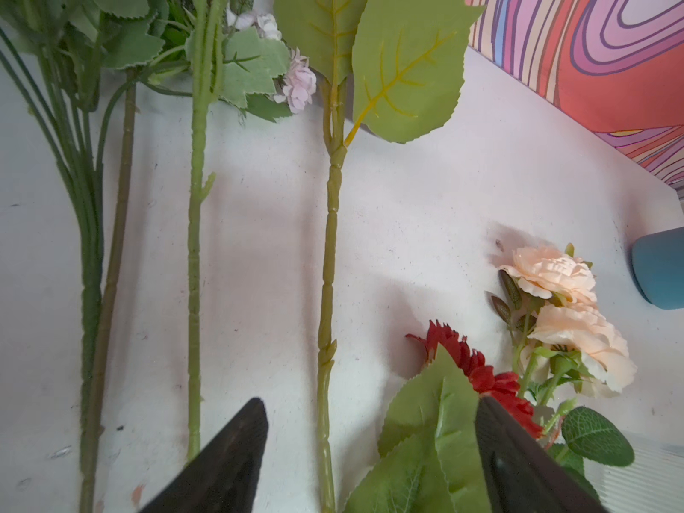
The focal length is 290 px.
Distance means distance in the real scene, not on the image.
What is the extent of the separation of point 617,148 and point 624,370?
513mm

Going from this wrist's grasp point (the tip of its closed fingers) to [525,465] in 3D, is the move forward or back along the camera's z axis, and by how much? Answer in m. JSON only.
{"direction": "back", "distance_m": 0.033}

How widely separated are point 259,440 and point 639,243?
516mm

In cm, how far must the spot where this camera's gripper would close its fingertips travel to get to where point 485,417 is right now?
3.6

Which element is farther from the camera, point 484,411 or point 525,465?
point 484,411

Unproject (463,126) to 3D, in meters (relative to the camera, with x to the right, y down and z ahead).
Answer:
(0.131, -0.130, 0.291)

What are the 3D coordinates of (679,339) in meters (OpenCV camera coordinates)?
(0.491, 0.113, 0.366)

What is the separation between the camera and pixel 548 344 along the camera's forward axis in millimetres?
212

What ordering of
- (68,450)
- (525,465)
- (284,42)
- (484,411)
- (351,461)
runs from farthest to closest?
1. (284,42)
2. (351,461)
3. (68,450)
4. (484,411)
5. (525,465)

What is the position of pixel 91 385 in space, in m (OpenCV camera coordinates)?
(-0.105, 0.051, 0.134)

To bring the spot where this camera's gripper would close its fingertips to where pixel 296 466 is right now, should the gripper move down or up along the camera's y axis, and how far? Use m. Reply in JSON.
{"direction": "down", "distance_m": 0.057}

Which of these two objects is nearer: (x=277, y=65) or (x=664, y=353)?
(x=277, y=65)

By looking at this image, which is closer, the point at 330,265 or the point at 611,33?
the point at 330,265

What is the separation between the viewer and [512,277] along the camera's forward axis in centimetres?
24.2

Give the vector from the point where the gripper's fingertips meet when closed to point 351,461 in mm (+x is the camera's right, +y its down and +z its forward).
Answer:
(-3, 63, 77)

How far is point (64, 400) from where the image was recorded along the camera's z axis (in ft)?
0.446

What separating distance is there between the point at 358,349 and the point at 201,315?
9.3cm

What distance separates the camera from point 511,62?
0.381 metres

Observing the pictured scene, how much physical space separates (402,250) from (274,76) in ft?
0.462

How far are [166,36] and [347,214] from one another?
0.137 meters

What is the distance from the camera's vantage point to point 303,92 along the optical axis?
0.194m

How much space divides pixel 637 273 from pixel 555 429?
1.042 feet

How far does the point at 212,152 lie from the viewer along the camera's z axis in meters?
0.186

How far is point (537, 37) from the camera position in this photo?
0.349 m

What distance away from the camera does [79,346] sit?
0.465ft

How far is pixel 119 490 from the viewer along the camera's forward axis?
0.443 ft

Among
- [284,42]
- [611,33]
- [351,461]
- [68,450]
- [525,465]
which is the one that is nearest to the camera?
[525,465]
